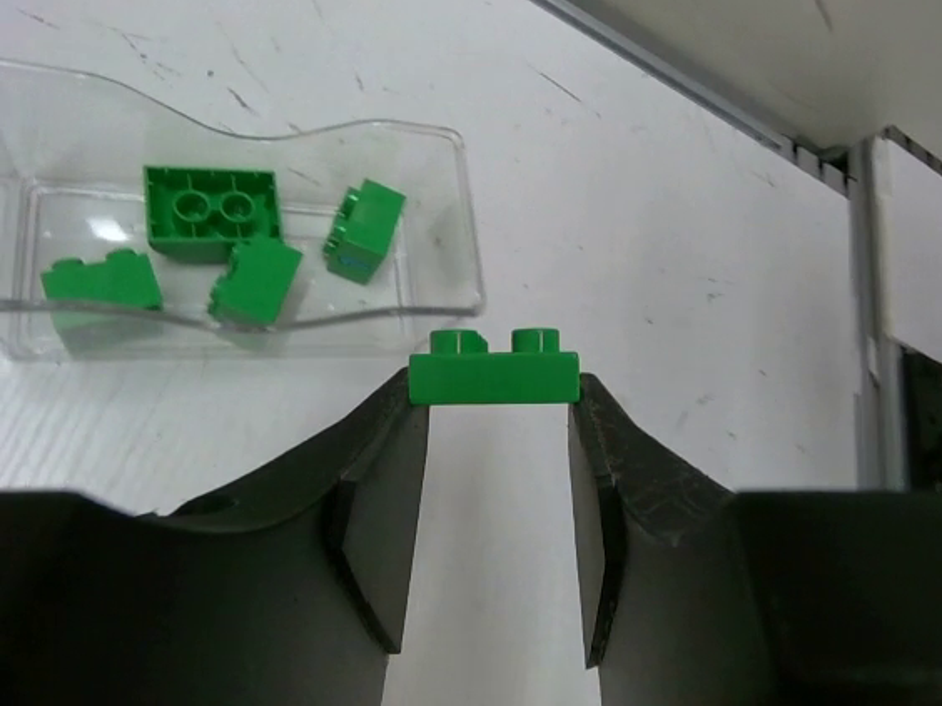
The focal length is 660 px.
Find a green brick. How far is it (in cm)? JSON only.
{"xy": [496, 373], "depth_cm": 12.3}
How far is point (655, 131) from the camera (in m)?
0.429
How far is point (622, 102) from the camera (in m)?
0.422
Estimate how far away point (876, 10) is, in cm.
47.3
